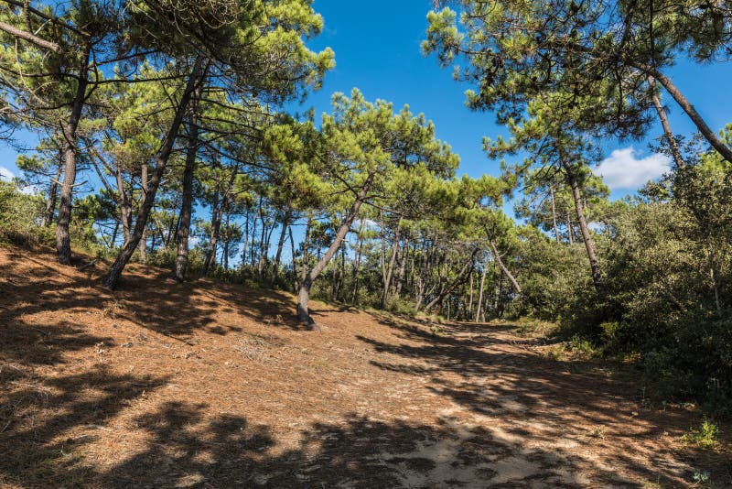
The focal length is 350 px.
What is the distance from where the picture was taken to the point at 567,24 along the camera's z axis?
4980 mm

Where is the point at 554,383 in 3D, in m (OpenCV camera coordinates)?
(3.79, 2.78, 7.09)

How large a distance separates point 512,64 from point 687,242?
462 centimetres

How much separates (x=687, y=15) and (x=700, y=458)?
5747mm

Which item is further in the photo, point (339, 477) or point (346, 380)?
point (346, 380)

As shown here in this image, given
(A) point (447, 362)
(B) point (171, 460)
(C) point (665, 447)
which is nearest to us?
(B) point (171, 460)

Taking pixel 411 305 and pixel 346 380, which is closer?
pixel 346 380

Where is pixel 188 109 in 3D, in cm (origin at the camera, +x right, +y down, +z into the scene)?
(-558, -423, 1108)

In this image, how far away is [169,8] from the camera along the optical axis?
5191 millimetres

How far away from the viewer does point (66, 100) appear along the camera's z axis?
9117mm

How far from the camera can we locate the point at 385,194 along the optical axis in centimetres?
1204

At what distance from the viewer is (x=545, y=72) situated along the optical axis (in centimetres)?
604

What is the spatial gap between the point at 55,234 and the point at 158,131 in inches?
210

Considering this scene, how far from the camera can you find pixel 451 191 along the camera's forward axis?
11148 mm

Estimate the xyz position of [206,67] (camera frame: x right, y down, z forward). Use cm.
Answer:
(-374, -414, 827)

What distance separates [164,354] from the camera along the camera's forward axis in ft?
18.1

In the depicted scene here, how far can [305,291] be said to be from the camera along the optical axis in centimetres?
1105

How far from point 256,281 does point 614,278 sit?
576 inches

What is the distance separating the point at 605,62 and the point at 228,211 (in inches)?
1022

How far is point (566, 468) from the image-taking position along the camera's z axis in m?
3.45

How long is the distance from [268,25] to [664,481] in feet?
33.8

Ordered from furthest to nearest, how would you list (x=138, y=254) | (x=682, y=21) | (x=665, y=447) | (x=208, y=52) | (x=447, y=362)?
(x=138, y=254)
(x=447, y=362)
(x=208, y=52)
(x=682, y=21)
(x=665, y=447)

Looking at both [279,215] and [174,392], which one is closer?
[174,392]
